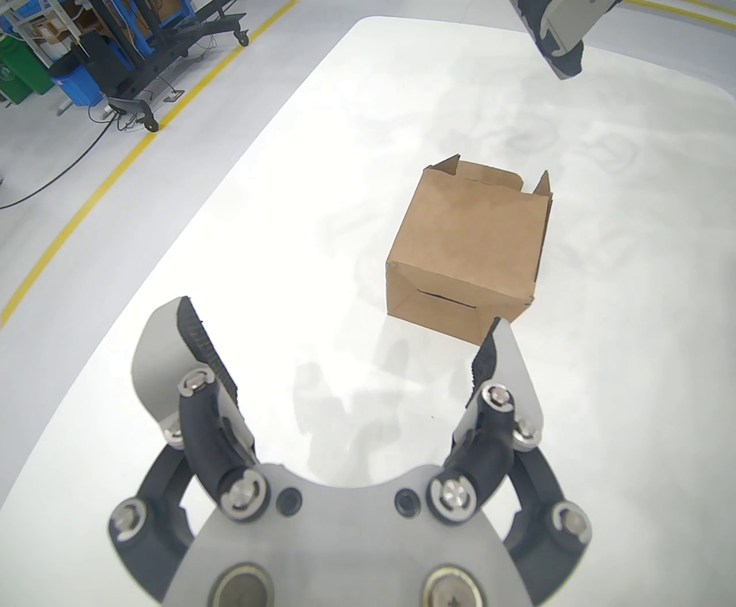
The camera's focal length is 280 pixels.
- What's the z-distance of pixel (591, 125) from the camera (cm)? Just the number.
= 29.7
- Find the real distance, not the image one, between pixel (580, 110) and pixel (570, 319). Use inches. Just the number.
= 11.2
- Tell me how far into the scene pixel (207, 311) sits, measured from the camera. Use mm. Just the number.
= 251
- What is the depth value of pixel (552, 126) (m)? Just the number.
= 0.300
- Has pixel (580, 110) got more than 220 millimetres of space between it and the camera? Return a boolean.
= True
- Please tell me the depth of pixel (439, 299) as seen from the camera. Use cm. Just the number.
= 18.1
